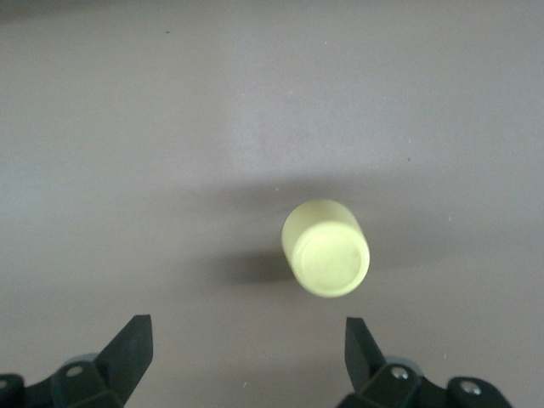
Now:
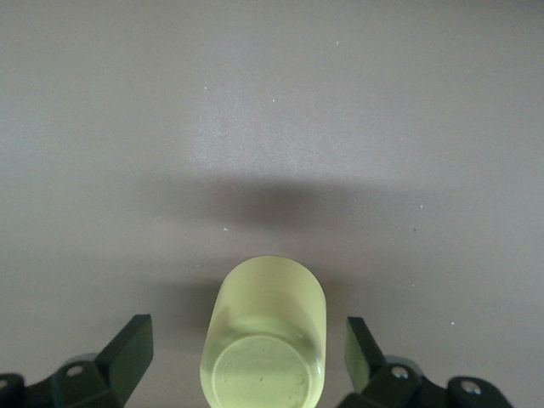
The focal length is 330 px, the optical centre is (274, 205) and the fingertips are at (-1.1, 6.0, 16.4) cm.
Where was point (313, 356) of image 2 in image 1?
[360, 237]
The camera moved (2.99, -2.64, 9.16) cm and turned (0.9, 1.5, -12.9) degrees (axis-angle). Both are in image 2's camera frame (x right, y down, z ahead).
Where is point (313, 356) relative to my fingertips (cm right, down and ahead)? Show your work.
In image 1: (360, 237)
Lens distortion: small
Corrected for the turn = (360, 237) rotated by (-0.9, -1.5, 12.9) degrees = (341, 259)
Shift in y = 259 - 356 = -97 px
Pixels from centre = 259 - 205 = 54 px
Depth = (focal length · move down - pixels from centre · move ahead) / shift = (330 · (-2.64) - 54 · 9.16) / (-97) = (-871.2 - 494.64) / (-97) = -1365.84 / (-97) = 14.1 cm
Right of the camera = (x - centre x) · depth / focal length = (313 - 274) · 14.1 / 330 = 1.7 cm
Down from the camera = (y - centre y) · depth / focal length = (356 - 205) · 14.1 / 330 = 6.5 cm
Offset = (right, down, depth) - fingertips = (1.7, 6.5, 14.1) - (-1.1, 6.0, 16.4) = (2.8, 0.5, -2.3) cm
Between the fingers? maybe
